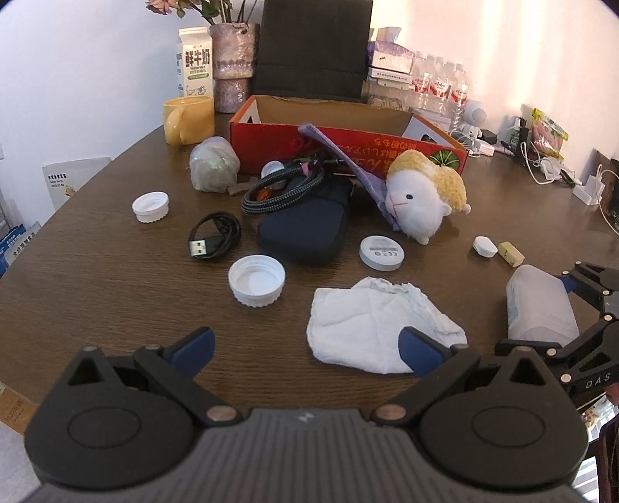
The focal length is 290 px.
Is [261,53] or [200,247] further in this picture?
[261,53]

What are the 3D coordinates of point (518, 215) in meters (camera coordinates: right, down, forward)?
(0.348, -0.070, 0.381)

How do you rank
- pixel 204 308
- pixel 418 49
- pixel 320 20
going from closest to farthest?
pixel 204 308
pixel 320 20
pixel 418 49

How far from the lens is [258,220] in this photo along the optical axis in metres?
0.290

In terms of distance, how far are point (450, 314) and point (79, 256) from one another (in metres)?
0.355

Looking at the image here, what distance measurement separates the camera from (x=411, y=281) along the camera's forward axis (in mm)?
243

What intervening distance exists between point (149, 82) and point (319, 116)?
1.913ft

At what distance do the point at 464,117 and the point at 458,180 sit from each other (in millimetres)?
578

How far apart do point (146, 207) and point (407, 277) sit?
10.59 inches

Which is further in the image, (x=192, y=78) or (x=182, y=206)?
(x=192, y=78)

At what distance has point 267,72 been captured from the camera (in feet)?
1.923

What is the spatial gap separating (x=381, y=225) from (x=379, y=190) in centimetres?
3.8

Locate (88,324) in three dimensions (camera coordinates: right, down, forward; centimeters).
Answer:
(-17.2, 5.1, 17.4)

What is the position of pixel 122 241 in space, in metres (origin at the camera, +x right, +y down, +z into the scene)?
(-0.187, -0.017, 0.249)

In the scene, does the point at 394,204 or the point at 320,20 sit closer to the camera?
the point at 394,204

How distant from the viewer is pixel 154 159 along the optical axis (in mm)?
406

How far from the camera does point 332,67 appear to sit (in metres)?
0.575

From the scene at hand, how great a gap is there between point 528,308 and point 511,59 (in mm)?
903

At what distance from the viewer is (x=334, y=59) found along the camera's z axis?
56.0cm

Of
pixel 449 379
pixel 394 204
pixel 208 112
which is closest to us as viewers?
pixel 449 379

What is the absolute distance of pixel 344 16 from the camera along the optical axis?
48.5 cm

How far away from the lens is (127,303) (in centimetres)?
19.6

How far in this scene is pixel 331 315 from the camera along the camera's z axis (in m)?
0.197
